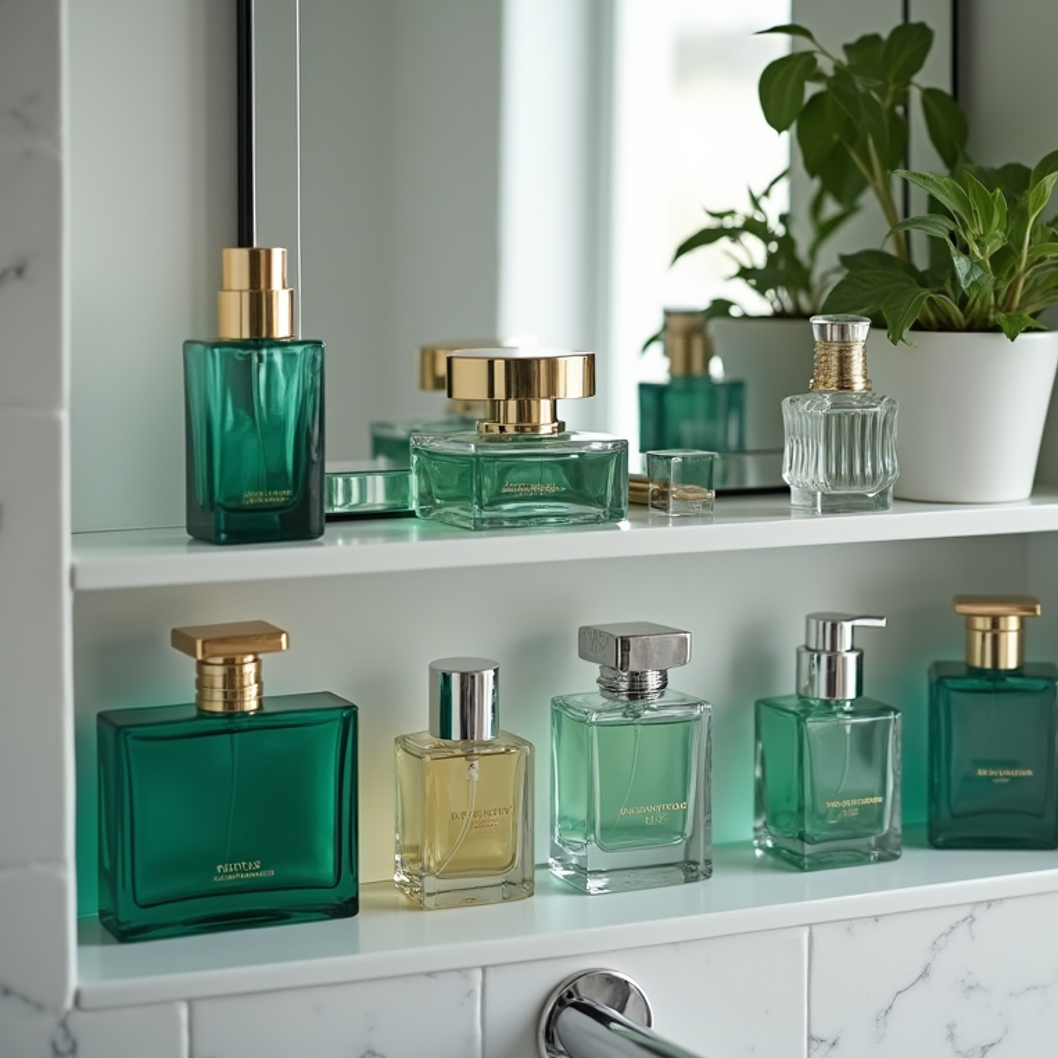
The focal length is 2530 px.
Query: So how long's the pale yellow perfume bottle at <463, 796>? Report lengths in centimetres. Format: JSON
Result: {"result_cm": 10.3}
Query: What's the camera depth reading for the green glass perfume bottle at <226, 799>? Report lengths in centimetres. Format: JSON
Result: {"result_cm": 103.1}
Query: The clear ribbed glass bottle at <839, 427>: how long? Report lengths in centimetres. Format: JSON
Result: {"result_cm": 8.5}
Query: Looking at this photo, what's the depth of the clear ribbed glass bottle at <839, 427>? Report lengths in centimetres. Format: JSON
Result: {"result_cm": 110.3}
Query: Tell me if the clear ribbed glass bottle at <839, 427> would slide into a 2.9 centimetres opening without touching the sides. Format: JSON
Result: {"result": false}
Query: How wide is the white ceramic planter at <967, 411>, for grasping purposes? Report lengths in centimetres. Format: JSON
Result: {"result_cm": 7.5}
Query: In this image, is the pale yellow perfume bottle at <463, 796> narrower than 3 centimetres? Format: JSON
Result: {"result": false}
